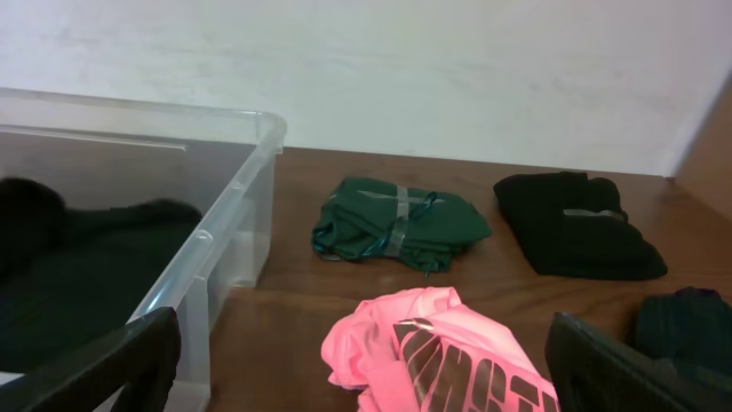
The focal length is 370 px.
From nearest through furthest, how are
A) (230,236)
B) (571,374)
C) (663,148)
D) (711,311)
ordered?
(571,374), (230,236), (711,311), (663,148)

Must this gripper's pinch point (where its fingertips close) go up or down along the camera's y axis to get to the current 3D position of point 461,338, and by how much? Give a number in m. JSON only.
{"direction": "down", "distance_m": 0.060}

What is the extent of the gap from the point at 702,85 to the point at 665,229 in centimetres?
26.2

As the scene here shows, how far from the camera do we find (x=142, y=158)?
1.142 ft

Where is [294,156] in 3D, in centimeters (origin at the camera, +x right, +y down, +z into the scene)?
(-10.8, -7.6, 58.7)

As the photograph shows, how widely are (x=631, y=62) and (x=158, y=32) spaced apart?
0.694 metres

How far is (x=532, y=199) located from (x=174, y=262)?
1.306ft

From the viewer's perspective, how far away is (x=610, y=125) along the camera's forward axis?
1.962 feet

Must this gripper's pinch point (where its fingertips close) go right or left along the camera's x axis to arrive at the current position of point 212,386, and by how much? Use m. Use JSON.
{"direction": "left", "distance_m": 0.104}

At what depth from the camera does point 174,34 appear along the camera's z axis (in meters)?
0.523

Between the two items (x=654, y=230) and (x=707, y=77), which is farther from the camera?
(x=707, y=77)

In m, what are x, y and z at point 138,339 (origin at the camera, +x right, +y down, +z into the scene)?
(-0.047, 0.028, 0.077)

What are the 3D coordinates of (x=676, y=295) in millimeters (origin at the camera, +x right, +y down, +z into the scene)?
(273, 79, 319)

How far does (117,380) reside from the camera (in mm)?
70

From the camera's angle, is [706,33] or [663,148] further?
[663,148]

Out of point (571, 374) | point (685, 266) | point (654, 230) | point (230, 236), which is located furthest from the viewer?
point (654, 230)

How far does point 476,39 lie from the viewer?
21.00 inches

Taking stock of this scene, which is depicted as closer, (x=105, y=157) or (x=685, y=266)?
(x=105, y=157)

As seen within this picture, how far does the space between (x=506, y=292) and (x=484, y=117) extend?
32.6 cm

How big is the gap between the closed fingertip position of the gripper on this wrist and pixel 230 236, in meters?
0.176

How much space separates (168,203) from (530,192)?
410mm

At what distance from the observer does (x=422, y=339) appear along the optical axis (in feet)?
0.822

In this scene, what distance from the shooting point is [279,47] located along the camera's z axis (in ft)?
1.752

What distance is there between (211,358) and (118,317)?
0.262ft

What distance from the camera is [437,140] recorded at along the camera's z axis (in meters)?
0.609

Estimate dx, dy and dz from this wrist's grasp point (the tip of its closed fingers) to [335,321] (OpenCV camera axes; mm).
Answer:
(-23, 64, 219)

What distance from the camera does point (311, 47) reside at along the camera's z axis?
0.535 meters
